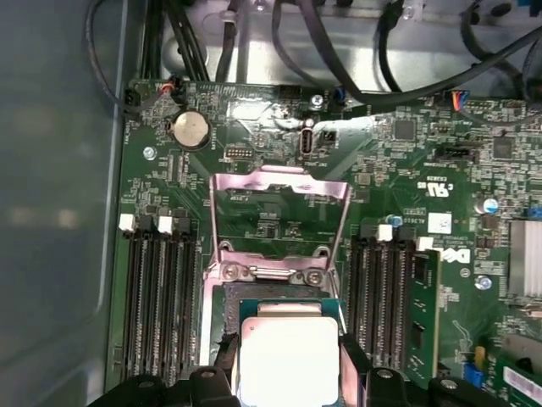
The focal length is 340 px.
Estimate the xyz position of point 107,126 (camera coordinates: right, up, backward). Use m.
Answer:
(-0.088, 0.043, -0.180)

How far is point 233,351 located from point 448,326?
0.429 feet

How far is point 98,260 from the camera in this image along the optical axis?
7.04 inches

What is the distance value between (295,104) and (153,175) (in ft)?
0.30

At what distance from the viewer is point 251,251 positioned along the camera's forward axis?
191 millimetres

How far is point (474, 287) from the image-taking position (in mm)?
191

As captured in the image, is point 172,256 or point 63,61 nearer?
point 63,61

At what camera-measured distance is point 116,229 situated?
191 millimetres

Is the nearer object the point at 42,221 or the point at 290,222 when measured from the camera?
the point at 42,221

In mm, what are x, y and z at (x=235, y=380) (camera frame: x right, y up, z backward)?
(-12, -64, -124)

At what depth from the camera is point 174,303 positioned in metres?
0.19

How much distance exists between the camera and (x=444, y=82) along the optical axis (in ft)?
0.61

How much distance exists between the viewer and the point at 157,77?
211mm

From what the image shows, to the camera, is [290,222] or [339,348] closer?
[339,348]

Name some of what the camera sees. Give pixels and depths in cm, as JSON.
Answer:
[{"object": "cpu", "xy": [288, 357], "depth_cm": 14.3}, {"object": "metal load plate", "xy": [279, 180], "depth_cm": 14.2}]

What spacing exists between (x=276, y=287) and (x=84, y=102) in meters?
0.13

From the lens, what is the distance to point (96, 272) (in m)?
0.18

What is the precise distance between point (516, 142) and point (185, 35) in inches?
8.14
